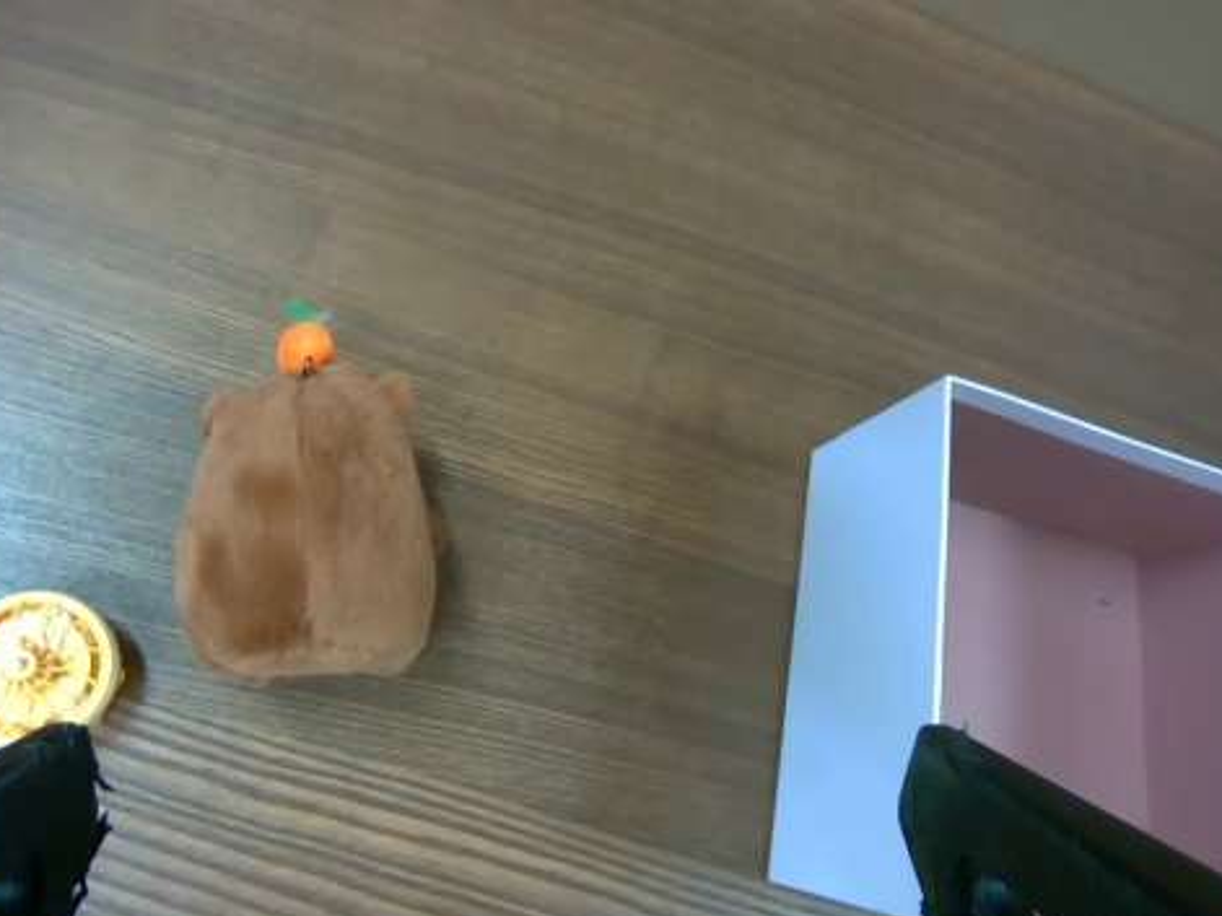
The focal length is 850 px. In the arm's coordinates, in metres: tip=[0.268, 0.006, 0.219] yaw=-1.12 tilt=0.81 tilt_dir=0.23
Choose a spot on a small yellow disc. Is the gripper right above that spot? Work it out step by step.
Small yellow disc: pixel (35, 668)
Spot straight below the gripper: (357, 761)
Offset right in the image: about -0.108 m
Offset up in the image: about 0.027 m
Image right, in the arm's axes = (cos(yaw), sin(yaw)) = (cos(-1.12), sin(-1.12)) = (0.436, -0.900)
Image up, in the arm's axes = (-sin(yaw), cos(yaw)) = (0.900, 0.436)
Move = offset right * image right + offset up * image up = -0.108 * (0.436, -0.900) + 0.027 * (0.900, 0.436) = (-0.023, 0.109) m
New position = tip + move = (0.268, 0.006) + (-0.023, 0.109) = (0.245, 0.115) m
Length of the move = sqrt((-0.023)^2 + 0.109^2) = 0.111 m
Lined up (within 0.02 m)? 0.111 >= 0.02, so no
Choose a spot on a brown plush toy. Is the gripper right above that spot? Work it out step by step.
Brown plush toy: pixel (310, 530)
Spot straight below the gripper: (357, 761)
Offset right in the image: about -0.024 m
Offset up in the image: about 0.066 m
Image right, in the arm's axes = (cos(yaw), sin(yaw)) = (cos(-1.12), sin(-1.12)) = (0.436, -0.900)
Image up, in the arm's axes = (-sin(yaw), cos(yaw)) = (0.900, 0.436)
Move = offset right * image right + offset up * image up = -0.024 * (0.436, -0.900) + 0.066 * (0.900, 0.436) = (0.049, 0.050) m
New position = tip + move = (0.268, 0.006) + (0.049, 0.050) = (0.317, 0.056) m
Length of the move = sqrt(0.049^2 + 0.050^2) = 0.070 m
Lined up (within 0.02 m)? 0.070 >= 0.02, so no
